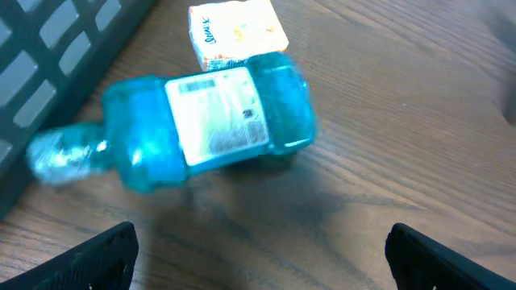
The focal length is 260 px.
**What would it take, sideways and vertically, for the arm to point at the teal bottle located at [202, 121] (cm)? Just the number. Count right and down as positive.**
-3.4, -1.5

**How far should the end effector advance along its axis to be level with the teal bottle located at [202, 121] (cm)? Just the number.**
8.0

